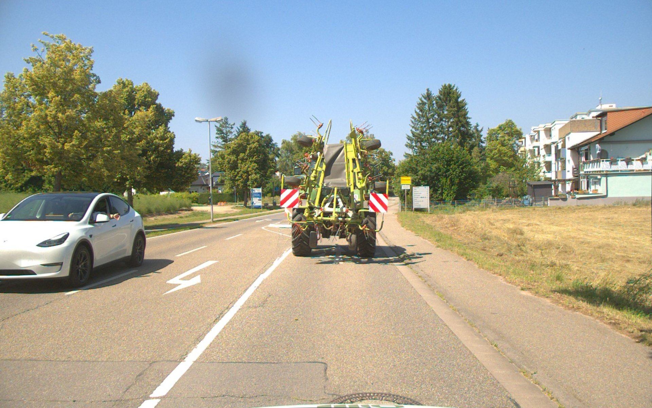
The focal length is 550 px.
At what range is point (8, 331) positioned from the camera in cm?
644

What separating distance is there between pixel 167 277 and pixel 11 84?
17525 mm

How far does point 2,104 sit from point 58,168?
4.44m

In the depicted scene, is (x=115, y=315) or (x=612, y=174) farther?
(x=612, y=174)

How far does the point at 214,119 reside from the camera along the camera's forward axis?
34.6 m

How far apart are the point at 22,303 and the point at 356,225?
7.11m

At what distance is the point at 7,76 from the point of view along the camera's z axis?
2472 cm

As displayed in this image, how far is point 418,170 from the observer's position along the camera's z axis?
5428 centimetres

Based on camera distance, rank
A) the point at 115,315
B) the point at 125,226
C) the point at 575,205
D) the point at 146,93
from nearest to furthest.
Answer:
the point at 115,315
the point at 125,226
the point at 146,93
the point at 575,205

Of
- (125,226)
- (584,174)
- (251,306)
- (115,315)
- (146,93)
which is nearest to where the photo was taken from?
(115,315)

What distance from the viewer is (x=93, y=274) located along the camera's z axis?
10216mm

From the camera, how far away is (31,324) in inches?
268

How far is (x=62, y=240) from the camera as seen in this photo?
983 centimetres

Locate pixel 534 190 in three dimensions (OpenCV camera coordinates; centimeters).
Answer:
(1824, -88, 4919)

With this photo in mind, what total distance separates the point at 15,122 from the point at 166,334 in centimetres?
2220

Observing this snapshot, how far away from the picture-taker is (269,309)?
25.6ft

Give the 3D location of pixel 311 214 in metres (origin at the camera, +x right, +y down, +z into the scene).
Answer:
(-0.47, 0.31, 13.00)

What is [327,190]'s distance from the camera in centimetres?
1486

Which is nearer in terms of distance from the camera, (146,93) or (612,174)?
(146,93)

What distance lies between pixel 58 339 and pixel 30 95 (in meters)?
22.0

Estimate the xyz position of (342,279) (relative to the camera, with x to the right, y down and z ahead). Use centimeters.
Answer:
(22, 148, 1075)

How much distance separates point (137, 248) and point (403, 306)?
22.8 feet

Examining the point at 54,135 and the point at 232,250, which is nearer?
the point at 232,250
